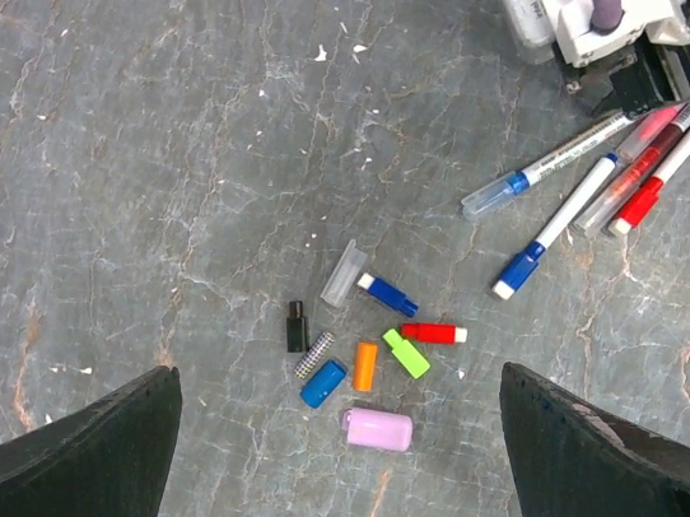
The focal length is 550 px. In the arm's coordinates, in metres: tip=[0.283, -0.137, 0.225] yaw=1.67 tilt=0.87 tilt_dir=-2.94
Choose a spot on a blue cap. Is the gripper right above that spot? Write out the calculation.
Blue cap: pixel (330, 375)
Spot straight below the gripper: (381, 329)
Offset right in the image ≈ -0.032 m
Offset up in the image ≈ -0.028 m
Image right, in the arm's axes = (cos(yaw), sin(yaw)) = (cos(1.67), sin(1.67)) = (-0.099, 0.995)
Image up, in the arm's axes = (-sin(yaw), cos(yaw)) = (-0.995, -0.099)
Move = offset right · image right + offset up · image up = -0.032 · (-0.099, 0.995) + (-0.028) · (-0.995, -0.099) = (0.031, -0.029) m
New position = tip + move = (0.283, -0.137) + (0.031, -0.029) = (0.314, -0.166) m
Distance to move = √(0.031² + (-0.029)²) = 0.042 m
Lined up (within 0.02 m)? 0.042 ≥ 0.02, so no
